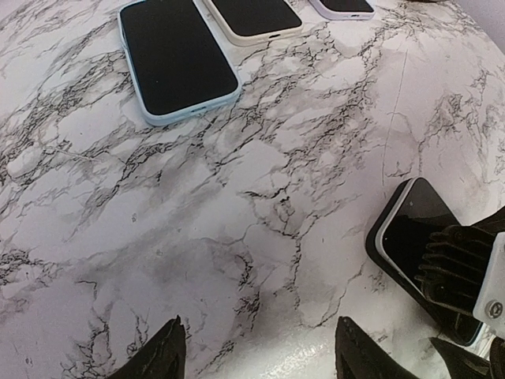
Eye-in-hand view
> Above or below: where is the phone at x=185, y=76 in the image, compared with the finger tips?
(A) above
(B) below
(A) above
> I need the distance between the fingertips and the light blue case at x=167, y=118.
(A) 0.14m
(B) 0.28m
(A) 0.14m
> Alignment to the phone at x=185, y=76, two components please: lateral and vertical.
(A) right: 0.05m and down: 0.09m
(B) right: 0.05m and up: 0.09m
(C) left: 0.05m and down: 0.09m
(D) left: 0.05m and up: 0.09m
(D) left: 0.05m and up: 0.09m
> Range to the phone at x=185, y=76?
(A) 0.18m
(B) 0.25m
(A) 0.18m
